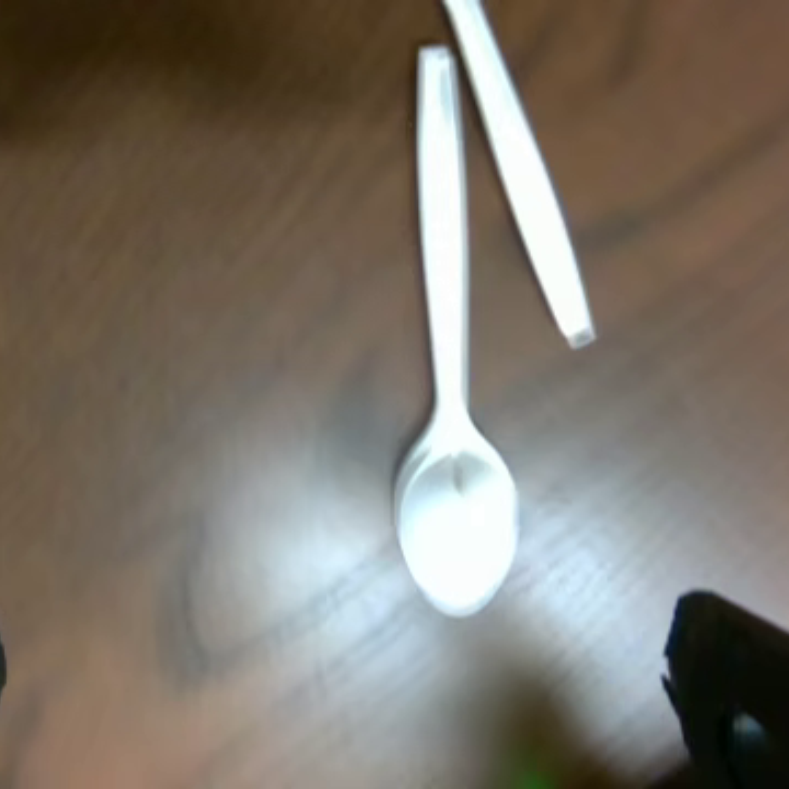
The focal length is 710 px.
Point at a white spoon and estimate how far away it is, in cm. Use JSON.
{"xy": [454, 489], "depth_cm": 22.2}
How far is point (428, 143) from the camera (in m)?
0.194
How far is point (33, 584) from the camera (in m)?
0.227
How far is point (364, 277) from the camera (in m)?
0.205
